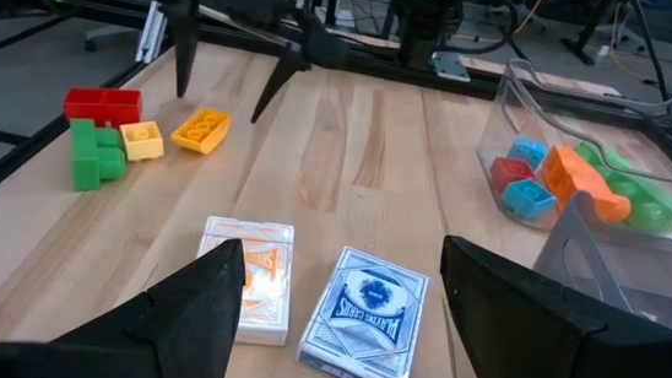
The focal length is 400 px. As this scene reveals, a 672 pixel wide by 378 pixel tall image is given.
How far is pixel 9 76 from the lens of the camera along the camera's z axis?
1.95 metres

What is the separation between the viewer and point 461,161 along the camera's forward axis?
0.47 meters

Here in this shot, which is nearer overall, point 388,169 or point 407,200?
point 407,200

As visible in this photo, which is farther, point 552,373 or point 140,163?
point 140,163

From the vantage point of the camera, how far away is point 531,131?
397 mm

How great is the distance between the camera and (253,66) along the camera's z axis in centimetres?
57.2

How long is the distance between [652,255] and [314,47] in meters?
0.33

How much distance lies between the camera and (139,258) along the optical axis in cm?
28.1

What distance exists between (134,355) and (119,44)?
2912 mm

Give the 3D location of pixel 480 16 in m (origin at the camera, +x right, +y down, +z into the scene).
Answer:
(1.404, -1.685, 4.010)

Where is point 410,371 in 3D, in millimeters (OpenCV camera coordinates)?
(46, 114, 251)

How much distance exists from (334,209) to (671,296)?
0.29 m

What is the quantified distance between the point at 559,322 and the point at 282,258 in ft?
0.74

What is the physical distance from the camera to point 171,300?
0.228 ft

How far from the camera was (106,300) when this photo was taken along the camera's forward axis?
0.820ft

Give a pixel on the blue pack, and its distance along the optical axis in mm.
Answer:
(366, 306), 264 mm

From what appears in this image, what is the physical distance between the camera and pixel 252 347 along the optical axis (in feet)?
0.81

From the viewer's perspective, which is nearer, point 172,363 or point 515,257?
point 172,363
